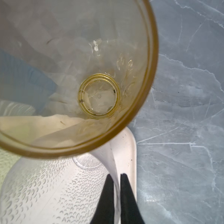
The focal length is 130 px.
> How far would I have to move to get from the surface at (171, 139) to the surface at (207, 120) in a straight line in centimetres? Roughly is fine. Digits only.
6
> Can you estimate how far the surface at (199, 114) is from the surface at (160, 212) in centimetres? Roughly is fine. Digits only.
14
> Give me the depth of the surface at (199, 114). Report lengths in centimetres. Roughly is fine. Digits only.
18
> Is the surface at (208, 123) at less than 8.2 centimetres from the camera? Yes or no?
no
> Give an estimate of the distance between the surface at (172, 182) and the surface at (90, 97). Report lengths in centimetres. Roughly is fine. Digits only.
17
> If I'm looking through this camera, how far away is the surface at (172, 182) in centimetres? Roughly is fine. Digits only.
18
